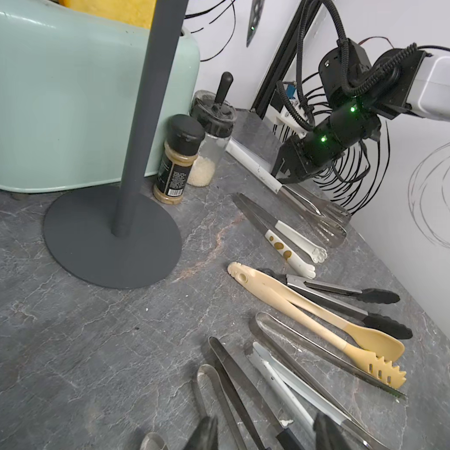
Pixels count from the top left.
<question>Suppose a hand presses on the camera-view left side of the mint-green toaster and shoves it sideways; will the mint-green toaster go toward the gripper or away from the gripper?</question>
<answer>Toward the gripper</answer>
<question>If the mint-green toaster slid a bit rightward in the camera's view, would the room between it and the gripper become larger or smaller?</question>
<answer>Smaller</answer>
